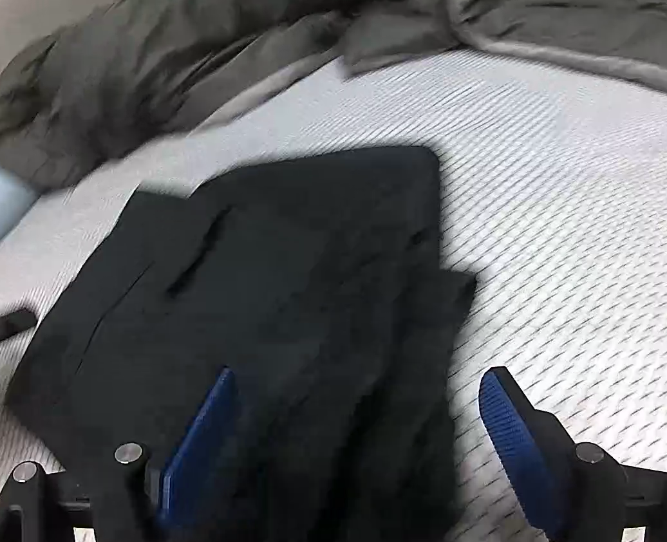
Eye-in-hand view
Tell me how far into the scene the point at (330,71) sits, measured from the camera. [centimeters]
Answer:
65.3 cm
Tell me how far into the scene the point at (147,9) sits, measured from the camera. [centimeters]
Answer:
54.1 cm
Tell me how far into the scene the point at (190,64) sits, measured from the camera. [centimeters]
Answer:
60.6 cm
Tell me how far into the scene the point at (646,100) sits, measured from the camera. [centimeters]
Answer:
32.1 cm
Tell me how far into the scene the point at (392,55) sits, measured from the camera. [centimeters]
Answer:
57.6 cm
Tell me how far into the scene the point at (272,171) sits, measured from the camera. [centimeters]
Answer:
28.9 cm
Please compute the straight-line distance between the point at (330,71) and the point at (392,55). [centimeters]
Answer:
12.8 cm
